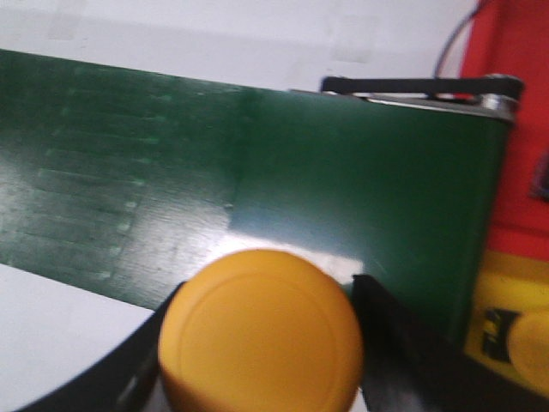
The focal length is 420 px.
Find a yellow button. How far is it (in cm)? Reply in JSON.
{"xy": [261, 335], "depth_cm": 8.0}
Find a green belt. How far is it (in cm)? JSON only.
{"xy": [257, 189], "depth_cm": 25.2}
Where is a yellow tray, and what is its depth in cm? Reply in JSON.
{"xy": [515, 279], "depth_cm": 27.0}
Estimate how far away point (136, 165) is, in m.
0.275
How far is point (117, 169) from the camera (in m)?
0.277
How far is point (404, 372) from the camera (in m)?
0.078
